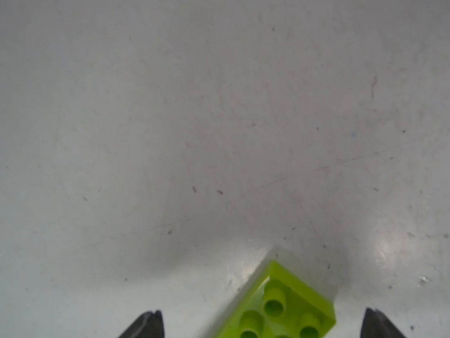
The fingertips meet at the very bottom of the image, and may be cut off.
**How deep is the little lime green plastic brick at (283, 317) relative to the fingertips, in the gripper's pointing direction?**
0.008 meters more.

